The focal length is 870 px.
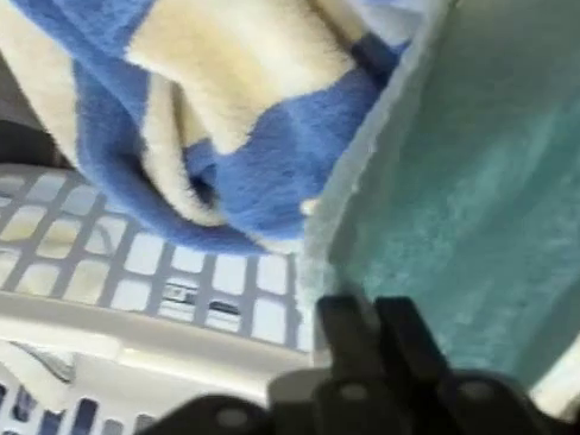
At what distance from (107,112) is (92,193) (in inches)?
11.58

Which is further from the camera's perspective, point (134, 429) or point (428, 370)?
point (134, 429)

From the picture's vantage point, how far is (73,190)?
727mm

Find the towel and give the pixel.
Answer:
(555,130)

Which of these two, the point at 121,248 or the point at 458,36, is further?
the point at 121,248

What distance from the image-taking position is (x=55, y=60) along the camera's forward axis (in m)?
0.45

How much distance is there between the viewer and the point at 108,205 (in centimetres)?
71.3

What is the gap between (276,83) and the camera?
0.37 m

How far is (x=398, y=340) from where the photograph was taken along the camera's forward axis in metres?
0.15

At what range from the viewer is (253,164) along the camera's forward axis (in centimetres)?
40.5

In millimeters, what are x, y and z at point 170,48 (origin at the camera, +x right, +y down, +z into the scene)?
(-51, -72, 370)

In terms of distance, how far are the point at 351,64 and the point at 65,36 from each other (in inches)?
5.52

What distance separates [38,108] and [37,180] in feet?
0.91

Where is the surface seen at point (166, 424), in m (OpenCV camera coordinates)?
(-0.017, 0.028, 0.116)

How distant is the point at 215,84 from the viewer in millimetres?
377

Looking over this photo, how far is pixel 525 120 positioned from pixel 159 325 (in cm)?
38.1

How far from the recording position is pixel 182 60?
37.1cm

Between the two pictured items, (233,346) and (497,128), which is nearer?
(497,128)
